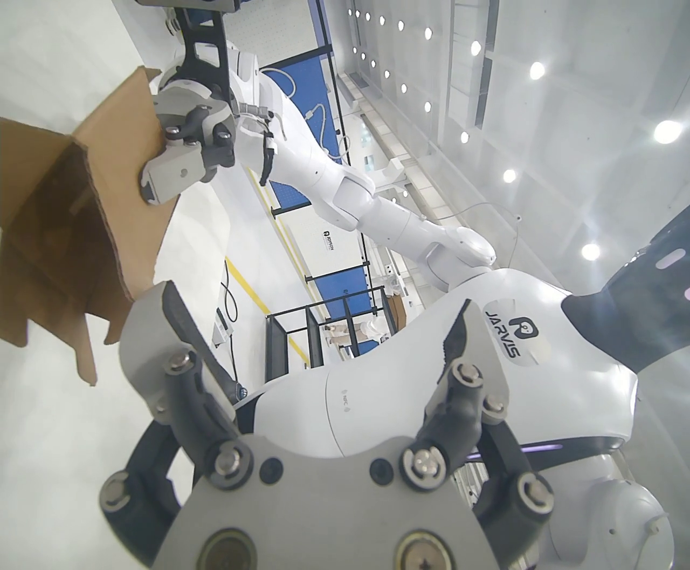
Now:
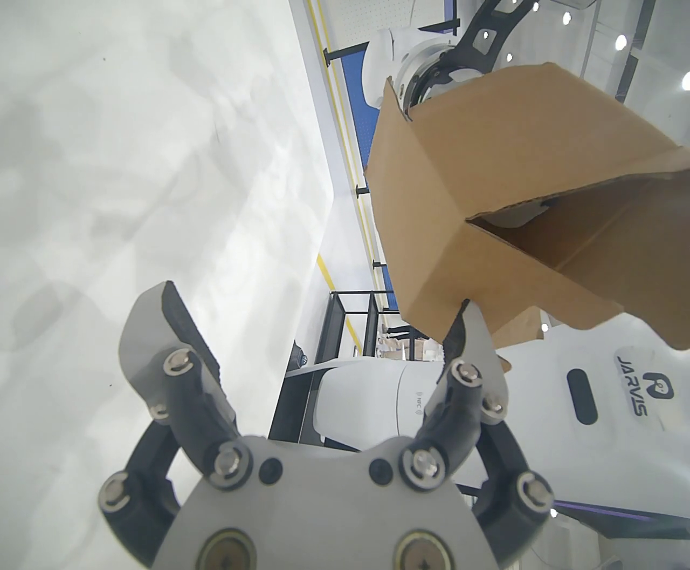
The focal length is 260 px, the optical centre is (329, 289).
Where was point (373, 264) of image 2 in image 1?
[305, 279]
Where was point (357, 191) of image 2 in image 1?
[272, 212]
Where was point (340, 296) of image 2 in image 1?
[277, 317]
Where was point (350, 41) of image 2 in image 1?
hidden
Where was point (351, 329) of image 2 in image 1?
[296, 347]
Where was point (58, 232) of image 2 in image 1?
out of view
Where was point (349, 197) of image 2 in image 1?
[265, 219]
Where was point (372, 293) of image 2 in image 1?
[307, 308]
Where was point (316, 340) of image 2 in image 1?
[261, 365]
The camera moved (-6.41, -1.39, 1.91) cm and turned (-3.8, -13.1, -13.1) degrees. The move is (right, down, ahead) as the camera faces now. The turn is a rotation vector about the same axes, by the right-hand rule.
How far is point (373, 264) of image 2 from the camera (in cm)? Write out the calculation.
In image 1: (305, 279)
Lens distortion: small
Without the rotation = (305, 279) rotated by (3.8, 13.1, 13.1) degrees = (369, 263)
Disparity in x = 369 - 373 = -4 px, too small to triangulate
Depth ~ 407.7 cm
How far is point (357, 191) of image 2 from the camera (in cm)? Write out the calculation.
In image 1: (272, 212)
Lens distortion: small
Without the rotation = (272, 212) rotated by (3.8, 13.1, 13.1) degrees = (352, 190)
Disparity in x = 352 - 357 = -5 px, too small to triangulate
Depth ~ 340.5 cm
